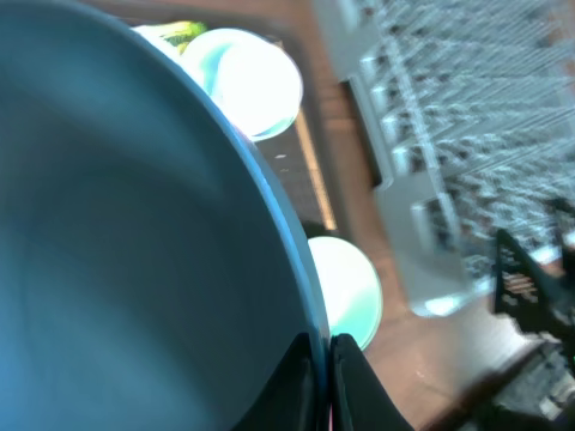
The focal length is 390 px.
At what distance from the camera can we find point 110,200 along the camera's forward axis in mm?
130

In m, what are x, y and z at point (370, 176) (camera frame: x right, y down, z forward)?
(0.108, -0.050, 0.495)

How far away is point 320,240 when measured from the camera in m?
0.390

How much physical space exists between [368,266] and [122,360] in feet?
0.980

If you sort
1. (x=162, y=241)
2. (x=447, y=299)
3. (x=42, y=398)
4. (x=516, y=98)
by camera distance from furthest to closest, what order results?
(x=516, y=98) > (x=447, y=299) > (x=42, y=398) > (x=162, y=241)

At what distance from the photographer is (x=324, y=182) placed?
45.8cm

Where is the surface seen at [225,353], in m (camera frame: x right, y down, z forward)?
(-0.020, 0.045, 0.128)

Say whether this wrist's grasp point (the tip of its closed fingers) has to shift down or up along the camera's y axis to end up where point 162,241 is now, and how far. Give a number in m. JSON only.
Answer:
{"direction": "up", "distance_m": 0.026}

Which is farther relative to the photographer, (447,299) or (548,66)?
(548,66)

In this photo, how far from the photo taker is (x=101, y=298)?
142 millimetres

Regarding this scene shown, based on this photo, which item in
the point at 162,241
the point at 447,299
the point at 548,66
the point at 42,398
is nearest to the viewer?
the point at 162,241

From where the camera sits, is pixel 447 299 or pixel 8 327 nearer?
pixel 8 327

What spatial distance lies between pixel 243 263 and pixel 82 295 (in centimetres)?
6.8

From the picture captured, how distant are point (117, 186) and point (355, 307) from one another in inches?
13.22

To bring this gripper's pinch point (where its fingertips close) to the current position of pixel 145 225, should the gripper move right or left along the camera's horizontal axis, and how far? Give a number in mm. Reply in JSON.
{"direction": "left", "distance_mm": 53}

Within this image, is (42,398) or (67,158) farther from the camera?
(42,398)

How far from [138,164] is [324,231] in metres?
0.337

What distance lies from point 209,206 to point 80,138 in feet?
0.153

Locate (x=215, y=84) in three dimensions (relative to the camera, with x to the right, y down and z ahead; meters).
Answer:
(-0.061, -0.111, 0.337)

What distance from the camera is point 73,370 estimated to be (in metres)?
0.149

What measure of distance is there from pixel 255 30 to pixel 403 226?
0.295 meters

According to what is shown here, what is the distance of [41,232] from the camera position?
5.65 inches

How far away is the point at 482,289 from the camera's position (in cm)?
40.7

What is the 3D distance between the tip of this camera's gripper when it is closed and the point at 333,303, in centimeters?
34.1

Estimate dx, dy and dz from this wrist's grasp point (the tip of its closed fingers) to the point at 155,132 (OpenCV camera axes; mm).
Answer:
(-44, -57, 18)

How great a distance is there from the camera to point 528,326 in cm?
31.9

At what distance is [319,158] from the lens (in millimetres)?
464
